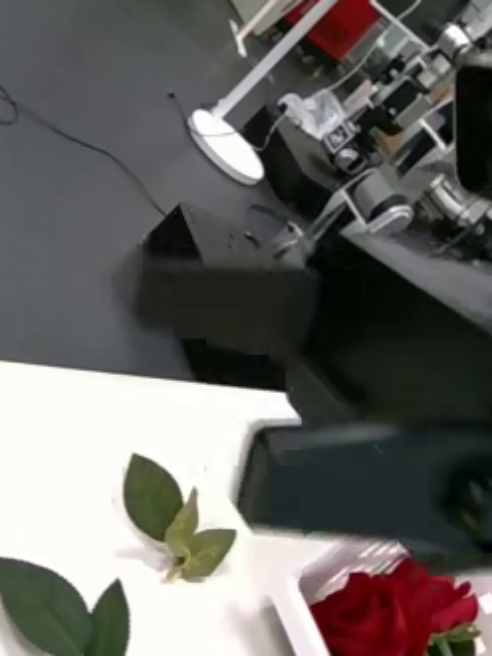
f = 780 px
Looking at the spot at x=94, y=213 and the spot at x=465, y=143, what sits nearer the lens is the spot at x=465, y=143.
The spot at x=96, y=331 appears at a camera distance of two hundred eleven centimetres.
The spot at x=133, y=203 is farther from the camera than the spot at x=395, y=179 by thirty-nine centimetres.
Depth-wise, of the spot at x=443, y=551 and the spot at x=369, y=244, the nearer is the spot at x=443, y=551.
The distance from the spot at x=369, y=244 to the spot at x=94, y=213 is two hundred thirty-three centimetres.
